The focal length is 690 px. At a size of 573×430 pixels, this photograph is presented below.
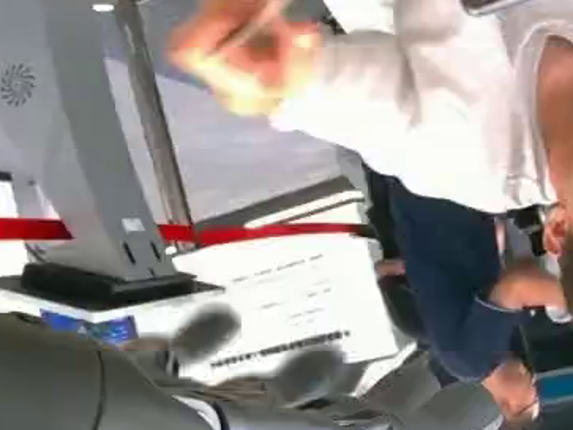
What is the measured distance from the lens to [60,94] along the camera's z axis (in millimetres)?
1420

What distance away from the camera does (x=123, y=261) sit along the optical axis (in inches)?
54.94

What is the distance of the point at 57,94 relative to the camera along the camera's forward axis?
1.42m

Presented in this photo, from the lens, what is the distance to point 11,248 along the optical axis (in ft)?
4.83

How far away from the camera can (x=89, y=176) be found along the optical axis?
1.41 metres
